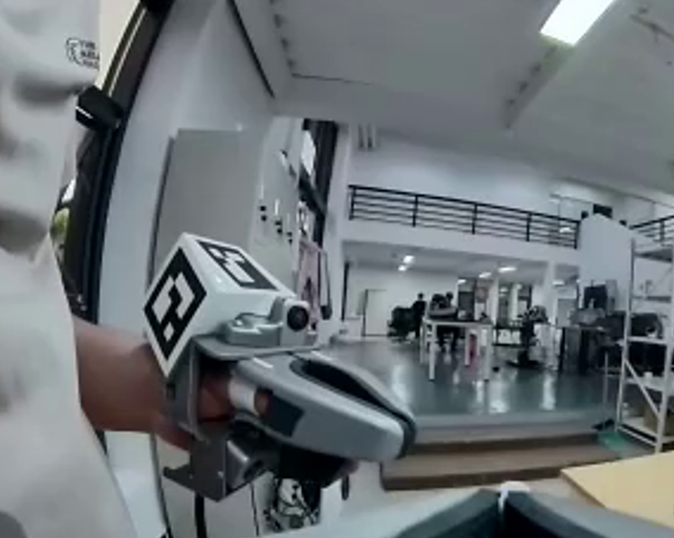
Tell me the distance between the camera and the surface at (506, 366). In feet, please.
16.4
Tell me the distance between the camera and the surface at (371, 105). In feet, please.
9.8
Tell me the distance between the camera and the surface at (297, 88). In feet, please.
10.1
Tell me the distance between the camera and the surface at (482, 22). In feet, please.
6.3
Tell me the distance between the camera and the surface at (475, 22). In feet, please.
6.4
